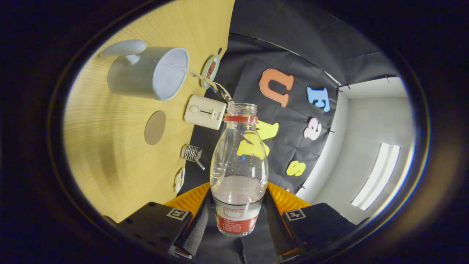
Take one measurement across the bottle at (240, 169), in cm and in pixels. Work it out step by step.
True span: about 5.5 cm
Edges: (210, 169), (268, 169)
Span in pixels = 268 - 210 = 58 px
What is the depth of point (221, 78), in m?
0.749
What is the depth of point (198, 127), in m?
0.787
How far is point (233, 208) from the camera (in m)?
0.097
